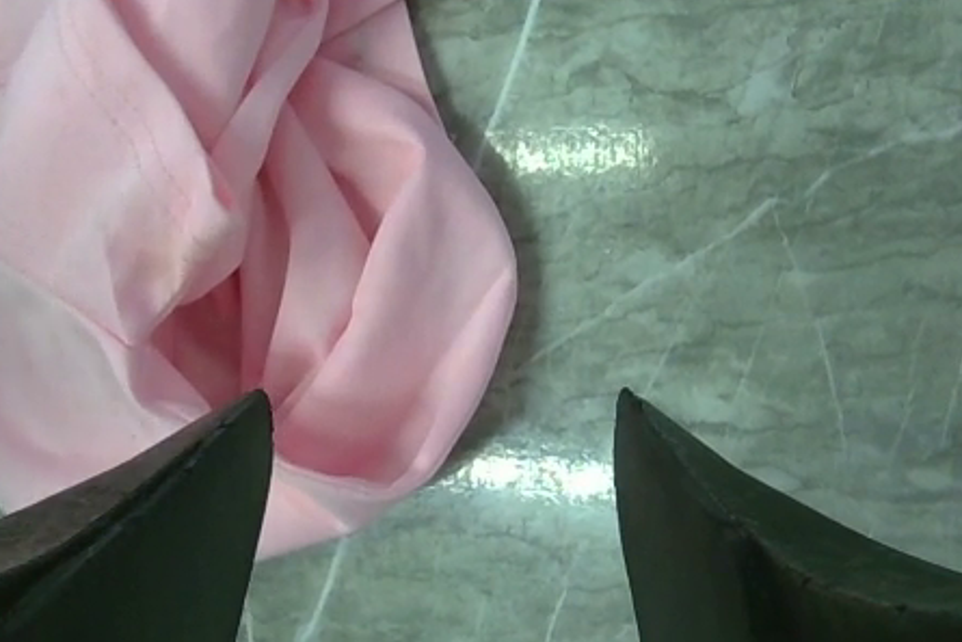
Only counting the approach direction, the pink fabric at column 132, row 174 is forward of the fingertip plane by 8.8 cm.
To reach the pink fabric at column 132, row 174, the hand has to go left.
